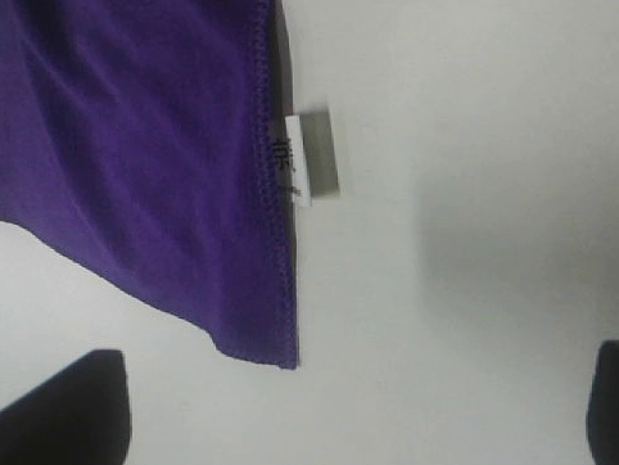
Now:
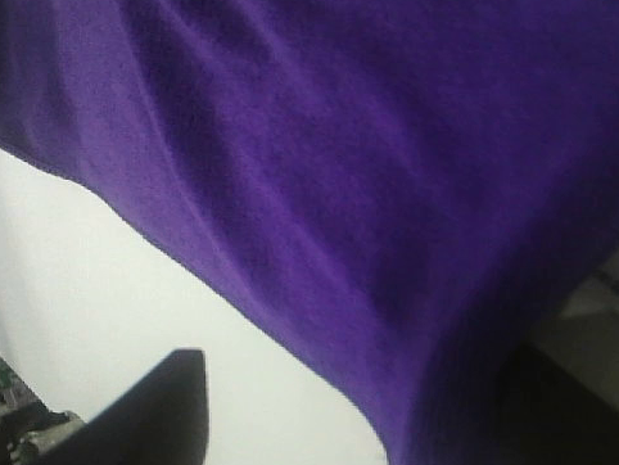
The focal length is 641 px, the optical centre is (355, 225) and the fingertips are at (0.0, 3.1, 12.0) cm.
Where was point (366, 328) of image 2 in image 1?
[176, 260]
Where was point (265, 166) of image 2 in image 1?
[117, 170]
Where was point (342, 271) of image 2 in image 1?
[159, 225]
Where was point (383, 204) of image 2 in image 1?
[173, 174]
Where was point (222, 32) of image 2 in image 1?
[87, 89]
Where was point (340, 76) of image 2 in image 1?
[144, 102]
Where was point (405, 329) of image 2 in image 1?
[193, 251]
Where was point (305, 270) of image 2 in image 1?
[142, 234]
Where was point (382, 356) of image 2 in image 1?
[187, 274]
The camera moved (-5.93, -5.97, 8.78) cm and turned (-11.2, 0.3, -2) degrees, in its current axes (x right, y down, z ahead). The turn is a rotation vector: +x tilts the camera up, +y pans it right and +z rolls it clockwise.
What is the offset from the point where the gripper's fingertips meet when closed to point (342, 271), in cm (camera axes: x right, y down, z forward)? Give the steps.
In image 1: (159, 225)
Lens distortion: small
Without the rotation = (159, 225) rotated by (11.2, -0.3, 2) degrees = (154, 91)
Parallax in x = 154 − 342 = -188 px
Pixels from centre = 154 − 355 = -201 px
Depth = (focal length × move right − pixels from centre × move ahead) / parallax = (641 × (-5.93) − (-201) × 8.78) / (-188) = (-3801.13 − (-1764.78)) / (-188) = -2036.35 / (-188) = 10.8 cm
Right of the camera = (x − centre x) × depth / focal length = (342 − 355) × 10.8 / 641 = -0.2 cm
Down from the camera = (y − centre y) × depth / focal length = (271 − 225) × 10.8 / 641 = 0.8 cm
From the fingertips = (right, down, depth) − fingertips = (-0.2, 0.8, 10.8) − (0.0, 3.1, 12.0) = (-0.2, -2.3, -1.2) cm
Between the fingers? no
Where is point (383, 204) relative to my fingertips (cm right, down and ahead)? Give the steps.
In image 1: (173, 174)
Lens distortion: small
Without the rotation = (173, 174) rotated by (11.2, -0.3, 2) degrees = (167, 37)
Parallax in x = 167 − 383 = -216 px
Pixels from centre = 167 − 355 = -188 px
Depth = (focal length × move right − pixels from centre × move ahead) / parallax = (641 × (-5.93) − (-188) × 8.78) / (-216) = (-3801.13 − (-1650.64)) / (-216) = -2150.49 / (-216) = 10.0 cm
Right of the camera = (x − centre x) × depth / focal length = (383 − 355) × 10.0 / 641 = 0.4 cm
Down from the camera = (y − centre y) × depth / focal length = (204 − 225) × 10.0 / 641 = -0.3 cm
From the fingertips = (right, down, depth) − fingertips = (0.4, -0.3, 10.0) − (0.0, 3.1, 12.0) = (0.4, -3.4, -2.0) cm
Between the fingers? no
